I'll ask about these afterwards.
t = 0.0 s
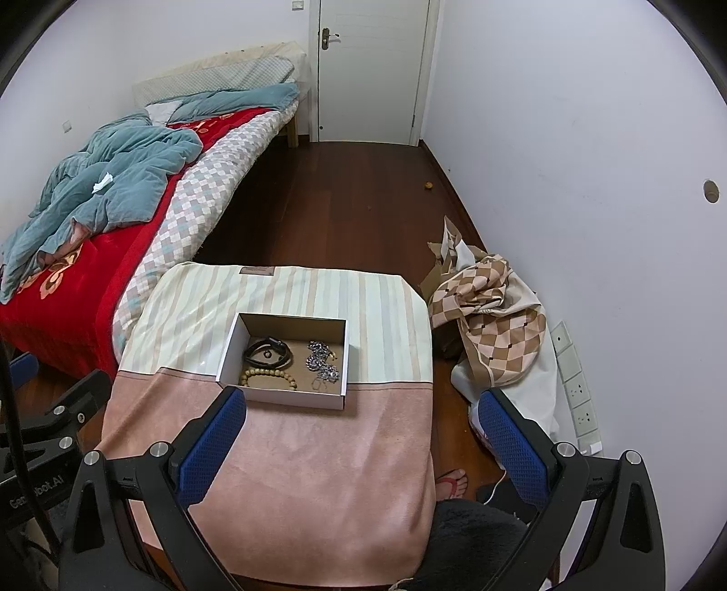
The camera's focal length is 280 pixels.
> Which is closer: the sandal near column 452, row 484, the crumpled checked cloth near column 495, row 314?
the sandal
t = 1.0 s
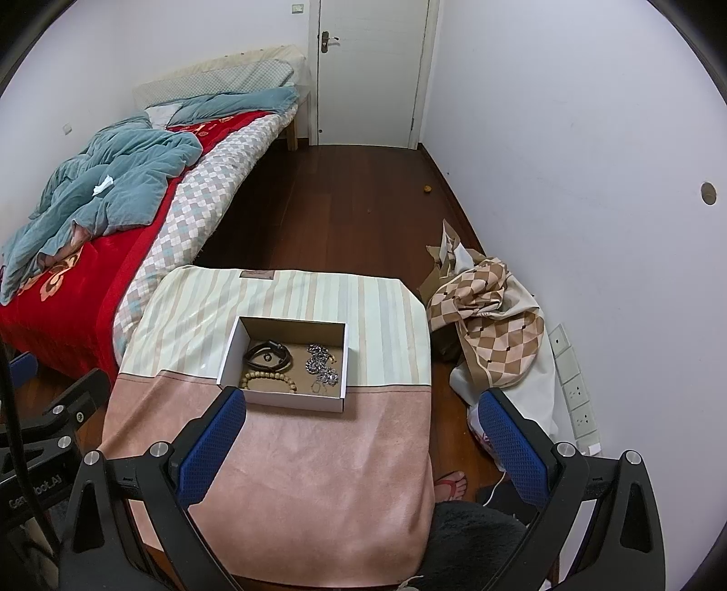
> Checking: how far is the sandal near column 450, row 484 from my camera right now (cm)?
67.4 cm
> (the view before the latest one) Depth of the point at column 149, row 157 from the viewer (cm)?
65.6 cm
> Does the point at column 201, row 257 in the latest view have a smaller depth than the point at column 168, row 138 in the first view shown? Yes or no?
no
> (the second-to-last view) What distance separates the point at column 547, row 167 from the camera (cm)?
69.4 cm
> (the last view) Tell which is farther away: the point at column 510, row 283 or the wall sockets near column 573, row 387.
the point at column 510, row 283
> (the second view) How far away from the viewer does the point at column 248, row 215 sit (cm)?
141.8 cm
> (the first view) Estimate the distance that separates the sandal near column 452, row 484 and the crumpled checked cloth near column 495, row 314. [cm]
53.3 cm
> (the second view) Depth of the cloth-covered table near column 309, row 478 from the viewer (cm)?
34.2 cm
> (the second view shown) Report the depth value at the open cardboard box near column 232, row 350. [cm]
39.1 cm
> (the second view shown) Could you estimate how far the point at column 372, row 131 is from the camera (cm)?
201.9 cm
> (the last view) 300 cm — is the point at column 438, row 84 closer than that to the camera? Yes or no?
yes
